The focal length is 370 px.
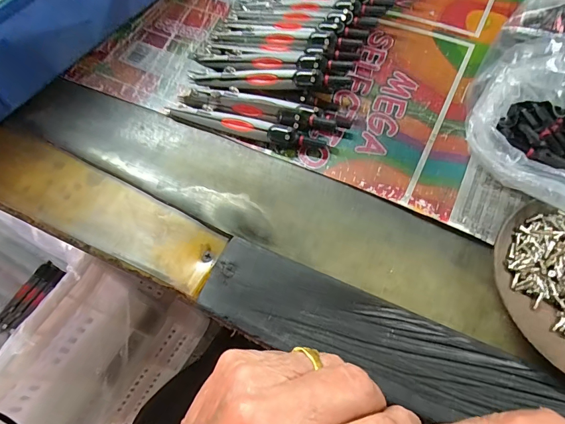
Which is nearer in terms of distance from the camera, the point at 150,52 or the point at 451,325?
the point at 451,325

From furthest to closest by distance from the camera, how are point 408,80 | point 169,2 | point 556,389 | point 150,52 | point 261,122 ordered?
point 169,2
point 150,52
point 408,80
point 261,122
point 556,389

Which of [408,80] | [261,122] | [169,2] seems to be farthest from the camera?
[169,2]

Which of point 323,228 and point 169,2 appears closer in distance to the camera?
point 323,228

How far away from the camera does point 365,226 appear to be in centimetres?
24.3

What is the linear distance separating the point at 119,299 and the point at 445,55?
17.02 inches

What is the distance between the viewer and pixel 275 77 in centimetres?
28.5

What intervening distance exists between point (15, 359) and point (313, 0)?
0.420m

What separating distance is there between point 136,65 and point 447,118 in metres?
0.264

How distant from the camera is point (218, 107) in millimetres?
288

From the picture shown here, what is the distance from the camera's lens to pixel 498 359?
19.3 centimetres

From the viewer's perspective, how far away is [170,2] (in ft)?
1.214

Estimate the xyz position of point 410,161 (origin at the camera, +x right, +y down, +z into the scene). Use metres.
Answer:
(0.091, -0.036, 0.265)

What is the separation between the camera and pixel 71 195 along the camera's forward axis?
0.263 m

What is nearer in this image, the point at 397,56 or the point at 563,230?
the point at 563,230

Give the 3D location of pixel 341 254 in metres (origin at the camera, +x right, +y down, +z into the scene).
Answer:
(0.038, 0.027, 0.236)

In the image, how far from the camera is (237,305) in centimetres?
21.5

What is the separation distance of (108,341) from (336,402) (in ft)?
1.367

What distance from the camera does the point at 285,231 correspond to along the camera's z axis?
0.243 metres

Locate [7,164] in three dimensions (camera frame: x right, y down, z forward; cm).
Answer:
(-20.6, -3.6, 27.7)

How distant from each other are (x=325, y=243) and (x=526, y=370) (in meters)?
0.125

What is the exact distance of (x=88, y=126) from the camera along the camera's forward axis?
29.3 cm

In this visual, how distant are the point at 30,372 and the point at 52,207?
218 millimetres
